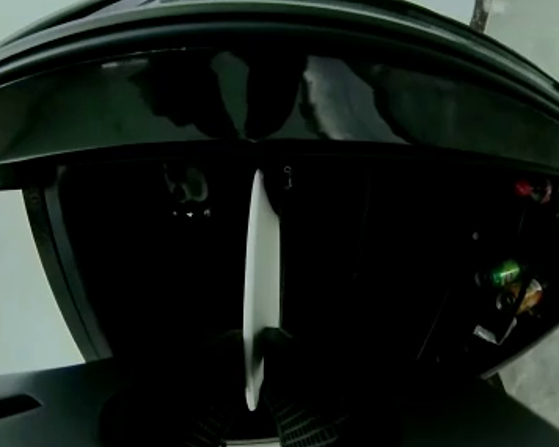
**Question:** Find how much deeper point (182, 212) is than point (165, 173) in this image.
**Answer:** The gap is 2.7 centimetres.

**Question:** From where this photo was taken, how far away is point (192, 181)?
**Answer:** 16.0 centimetres.

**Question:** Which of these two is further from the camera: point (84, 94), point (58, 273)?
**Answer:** Point (58, 273) is further.

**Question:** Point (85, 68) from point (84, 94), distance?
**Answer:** The distance is about 1.6 centimetres.

